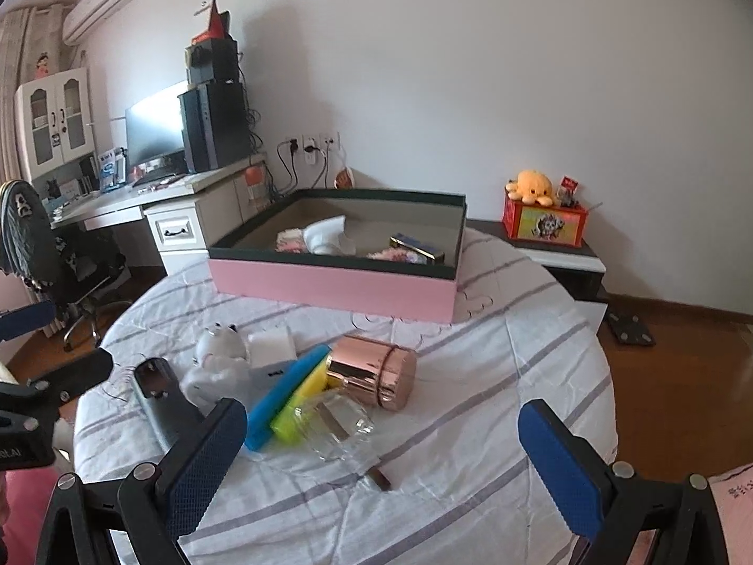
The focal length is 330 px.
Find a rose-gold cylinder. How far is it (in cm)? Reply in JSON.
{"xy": [376, 376], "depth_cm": 20.6}
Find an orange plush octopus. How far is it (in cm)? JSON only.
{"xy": [532, 186], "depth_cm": 107.1}
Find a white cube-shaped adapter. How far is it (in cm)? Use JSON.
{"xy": [273, 345], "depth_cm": 25.7}
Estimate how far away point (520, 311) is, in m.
0.307
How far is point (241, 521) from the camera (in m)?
0.152
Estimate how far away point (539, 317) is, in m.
0.299
